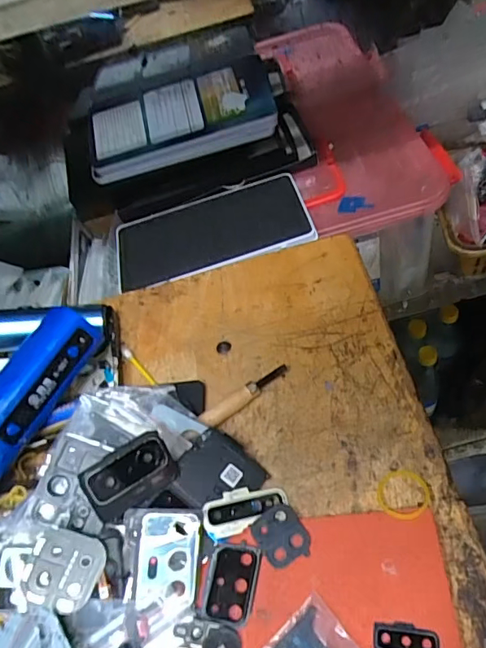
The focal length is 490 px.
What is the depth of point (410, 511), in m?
0.27
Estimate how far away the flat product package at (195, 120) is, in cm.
48.0
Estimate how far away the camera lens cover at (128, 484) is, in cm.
25.8
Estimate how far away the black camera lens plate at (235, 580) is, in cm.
25.3
